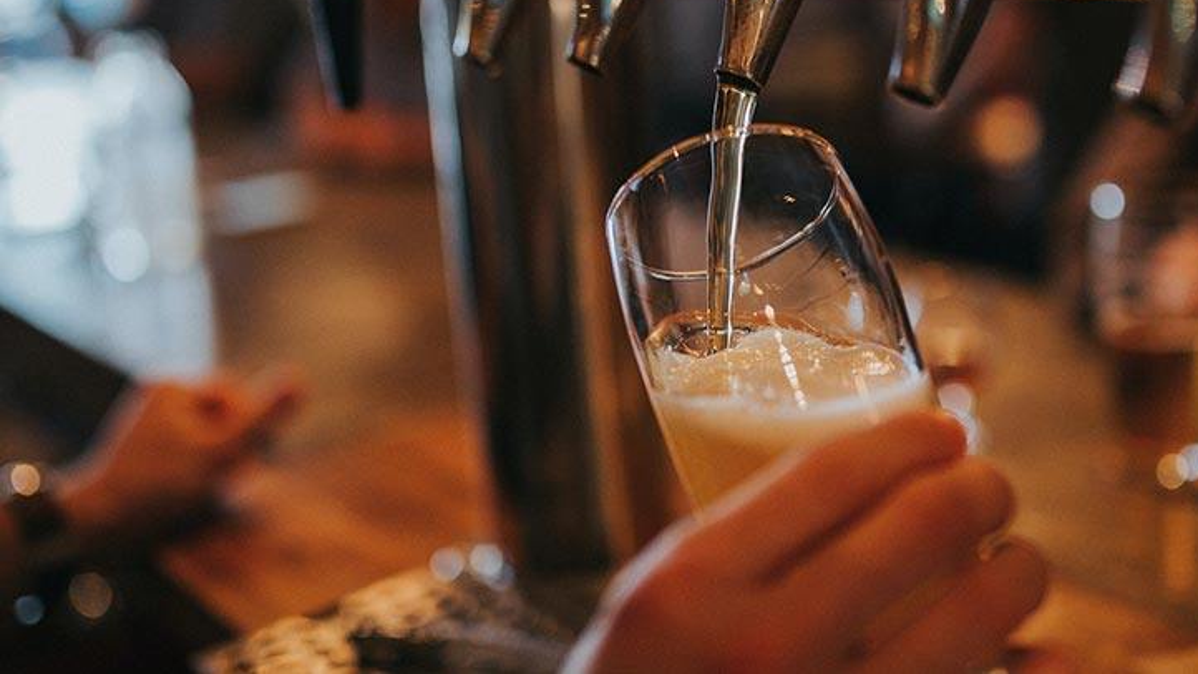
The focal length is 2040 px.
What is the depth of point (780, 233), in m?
0.563
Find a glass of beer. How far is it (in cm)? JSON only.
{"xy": [777, 307], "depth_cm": 56.3}
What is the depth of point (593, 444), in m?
0.803
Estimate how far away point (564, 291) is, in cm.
79.1
